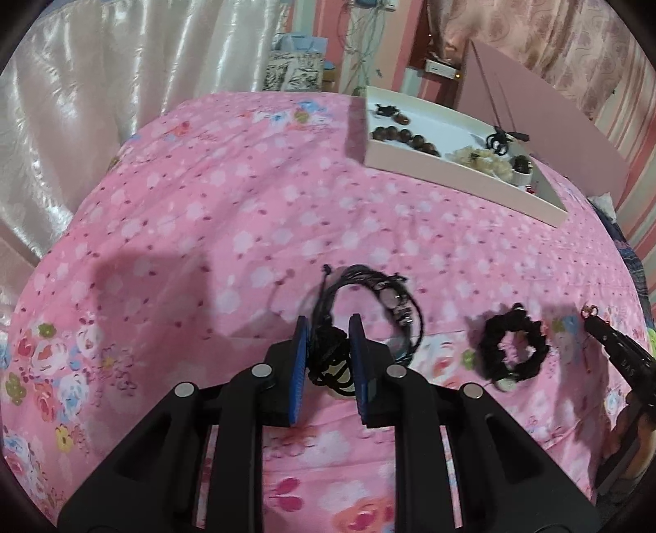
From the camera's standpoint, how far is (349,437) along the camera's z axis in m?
0.12

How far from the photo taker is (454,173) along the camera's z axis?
25.2 centimetres

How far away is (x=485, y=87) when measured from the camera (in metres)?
0.79

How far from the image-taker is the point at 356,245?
0.20 m

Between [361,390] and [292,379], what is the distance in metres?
0.02

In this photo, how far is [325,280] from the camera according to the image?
0.17m

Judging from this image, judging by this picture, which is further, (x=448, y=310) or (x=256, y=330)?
(x=448, y=310)

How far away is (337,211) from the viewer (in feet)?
0.71

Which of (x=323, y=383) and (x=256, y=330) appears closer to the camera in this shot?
(x=323, y=383)

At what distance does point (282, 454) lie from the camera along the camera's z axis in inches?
4.15

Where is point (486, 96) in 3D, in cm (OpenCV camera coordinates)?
(74.0, -76.9, 81.6)

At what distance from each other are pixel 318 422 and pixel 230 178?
0.21 metres

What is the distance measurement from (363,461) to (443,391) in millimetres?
79

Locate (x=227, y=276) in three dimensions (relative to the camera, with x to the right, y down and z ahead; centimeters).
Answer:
(-6.8, 1.0, 16.3)

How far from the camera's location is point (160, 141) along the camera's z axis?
0.823 ft

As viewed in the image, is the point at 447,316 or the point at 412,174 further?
the point at 412,174

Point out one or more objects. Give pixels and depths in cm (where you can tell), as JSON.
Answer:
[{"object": "black scrunchie", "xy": [514, 353], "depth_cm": 15.2}, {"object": "black cord bracelet", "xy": [368, 304]}]

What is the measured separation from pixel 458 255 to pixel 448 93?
118.7cm
